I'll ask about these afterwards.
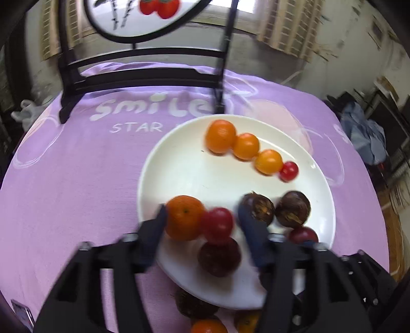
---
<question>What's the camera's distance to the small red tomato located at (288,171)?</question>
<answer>~7.6 inches</answer>
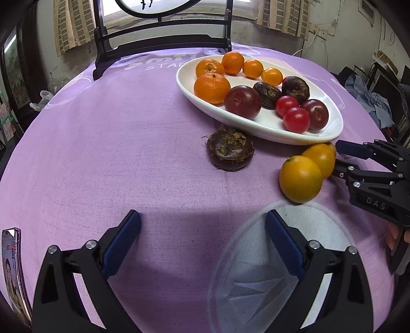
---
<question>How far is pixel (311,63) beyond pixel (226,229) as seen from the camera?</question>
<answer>~10.7 inches</answer>
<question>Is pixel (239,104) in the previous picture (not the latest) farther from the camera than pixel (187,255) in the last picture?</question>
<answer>yes</answer>
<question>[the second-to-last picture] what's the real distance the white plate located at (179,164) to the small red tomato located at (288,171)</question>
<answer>~5.8 inches</answer>
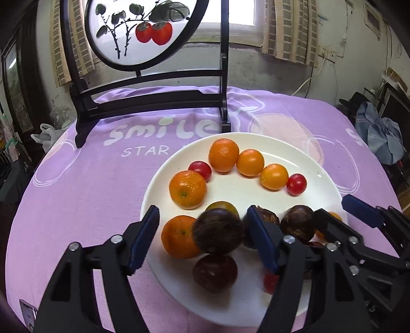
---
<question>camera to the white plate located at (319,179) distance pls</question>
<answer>~7.4 inches</answer>
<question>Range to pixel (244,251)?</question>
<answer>~5.9 inches</answer>
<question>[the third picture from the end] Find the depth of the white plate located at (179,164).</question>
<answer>~7.7 inches</answer>
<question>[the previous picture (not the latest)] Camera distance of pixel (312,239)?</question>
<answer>~4.0 inches</answer>
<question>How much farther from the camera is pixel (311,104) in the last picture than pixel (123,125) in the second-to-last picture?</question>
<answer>7.9 inches</answer>
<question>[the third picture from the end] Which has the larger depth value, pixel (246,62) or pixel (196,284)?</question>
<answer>pixel (246,62)</answer>
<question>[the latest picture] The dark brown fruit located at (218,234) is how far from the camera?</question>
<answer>~4.3 inches</answer>
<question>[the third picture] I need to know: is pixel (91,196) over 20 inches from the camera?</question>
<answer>no</answer>
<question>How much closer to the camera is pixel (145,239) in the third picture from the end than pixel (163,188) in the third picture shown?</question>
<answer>4.3 inches</answer>
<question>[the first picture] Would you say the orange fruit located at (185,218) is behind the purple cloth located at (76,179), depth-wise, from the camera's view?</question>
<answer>no</answer>
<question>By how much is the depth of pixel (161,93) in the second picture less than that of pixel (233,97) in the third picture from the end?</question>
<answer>4.4 inches</answer>
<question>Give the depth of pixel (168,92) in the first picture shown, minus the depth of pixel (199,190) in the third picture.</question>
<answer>5.1 inches</answer>
